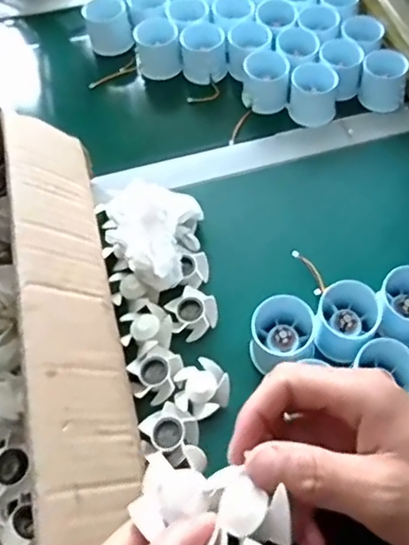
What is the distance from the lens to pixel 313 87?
24.52 inches

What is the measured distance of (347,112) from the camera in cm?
66.7

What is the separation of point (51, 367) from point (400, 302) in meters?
0.289

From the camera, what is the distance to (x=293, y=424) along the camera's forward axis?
12.74 inches

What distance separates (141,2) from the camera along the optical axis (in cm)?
69.3

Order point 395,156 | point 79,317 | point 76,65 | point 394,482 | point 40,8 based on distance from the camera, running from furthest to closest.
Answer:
point 76,65, point 40,8, point 395,156, point 79,317, point 394,482

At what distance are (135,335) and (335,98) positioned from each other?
360 mm

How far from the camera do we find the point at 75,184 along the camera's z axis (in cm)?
52.6

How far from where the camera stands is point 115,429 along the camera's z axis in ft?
1.370

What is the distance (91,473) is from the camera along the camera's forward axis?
388 mm

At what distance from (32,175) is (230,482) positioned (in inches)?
11.85

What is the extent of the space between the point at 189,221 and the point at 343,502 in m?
0.335

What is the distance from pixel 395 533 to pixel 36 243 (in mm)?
309

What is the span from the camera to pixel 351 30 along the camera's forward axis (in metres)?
0.642

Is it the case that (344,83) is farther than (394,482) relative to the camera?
Yes

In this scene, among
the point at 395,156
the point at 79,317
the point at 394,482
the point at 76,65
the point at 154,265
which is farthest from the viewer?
the point at 76,65

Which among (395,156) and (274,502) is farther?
(395,156)

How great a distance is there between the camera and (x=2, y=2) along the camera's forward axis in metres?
0.801

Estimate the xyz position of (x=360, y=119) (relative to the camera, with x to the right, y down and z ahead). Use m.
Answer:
(0.182, -0.179, 0.630)

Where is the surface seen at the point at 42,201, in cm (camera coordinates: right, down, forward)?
(-12.7, -5.9, 47.2)

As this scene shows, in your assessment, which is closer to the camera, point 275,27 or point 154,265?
point 154,265

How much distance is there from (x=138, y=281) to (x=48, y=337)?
0.422 ft

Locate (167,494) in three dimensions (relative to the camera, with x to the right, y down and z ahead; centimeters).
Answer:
(-1.5, 10.1, 29.3)
